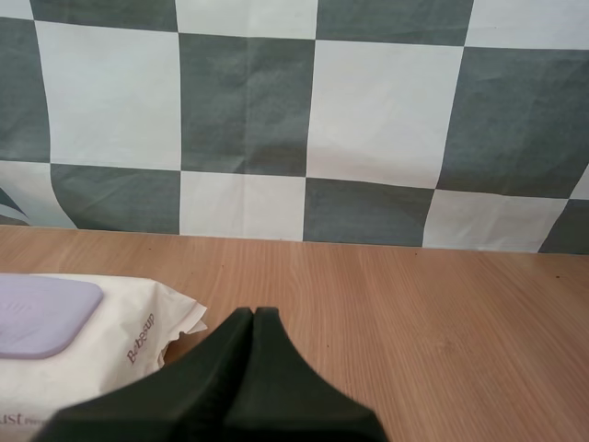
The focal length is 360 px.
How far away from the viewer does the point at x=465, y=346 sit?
About 311mm.
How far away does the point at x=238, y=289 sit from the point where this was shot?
About 362mm.
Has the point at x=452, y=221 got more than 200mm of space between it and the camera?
Yes.
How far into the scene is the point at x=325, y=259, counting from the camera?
About 421mm.
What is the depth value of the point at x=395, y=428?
About 239mm.
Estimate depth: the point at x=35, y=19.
About 383mm.
